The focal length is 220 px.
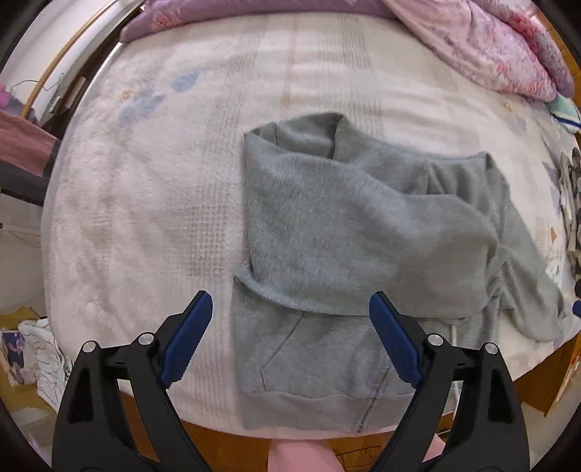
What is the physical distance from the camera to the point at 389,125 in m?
0.282

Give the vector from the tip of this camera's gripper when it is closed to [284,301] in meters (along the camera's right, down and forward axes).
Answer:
(-0.007, 0.038, 0.113)

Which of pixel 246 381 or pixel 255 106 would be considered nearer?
pixel 246 381

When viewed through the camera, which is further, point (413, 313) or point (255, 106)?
point (255, 106)

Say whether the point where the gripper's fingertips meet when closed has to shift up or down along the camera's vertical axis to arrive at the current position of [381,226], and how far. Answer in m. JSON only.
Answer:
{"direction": "up", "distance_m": 0.046}

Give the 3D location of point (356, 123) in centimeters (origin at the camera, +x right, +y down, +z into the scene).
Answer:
(9.4, -16.0, 28.0)

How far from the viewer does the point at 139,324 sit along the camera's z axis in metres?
0.256

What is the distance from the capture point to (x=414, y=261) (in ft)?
0.740

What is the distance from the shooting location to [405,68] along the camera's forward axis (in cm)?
30.2

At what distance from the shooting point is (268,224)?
0.839 ft

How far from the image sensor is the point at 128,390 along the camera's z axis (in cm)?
23.0

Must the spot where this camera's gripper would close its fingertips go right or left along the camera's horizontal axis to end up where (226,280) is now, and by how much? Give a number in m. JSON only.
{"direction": "left", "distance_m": 0.076}

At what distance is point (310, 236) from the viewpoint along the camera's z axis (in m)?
0.253

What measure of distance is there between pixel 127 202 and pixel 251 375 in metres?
0.310

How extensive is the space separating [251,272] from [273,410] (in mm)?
180

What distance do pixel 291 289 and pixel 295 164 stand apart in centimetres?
14.9

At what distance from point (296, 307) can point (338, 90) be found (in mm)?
320

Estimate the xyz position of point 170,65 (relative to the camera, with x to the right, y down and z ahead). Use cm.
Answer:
(-26.3, -37.5, 33.3)

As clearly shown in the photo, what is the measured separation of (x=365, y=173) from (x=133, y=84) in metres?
0.535

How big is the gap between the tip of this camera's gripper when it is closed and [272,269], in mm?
121

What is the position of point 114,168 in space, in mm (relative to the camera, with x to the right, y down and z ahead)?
(-313, -120, 295)

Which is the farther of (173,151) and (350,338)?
(173,151)

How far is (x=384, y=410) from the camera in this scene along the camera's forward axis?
210 millimetres

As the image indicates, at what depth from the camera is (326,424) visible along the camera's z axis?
21.2 cm

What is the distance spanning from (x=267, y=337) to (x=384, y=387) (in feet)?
0.536
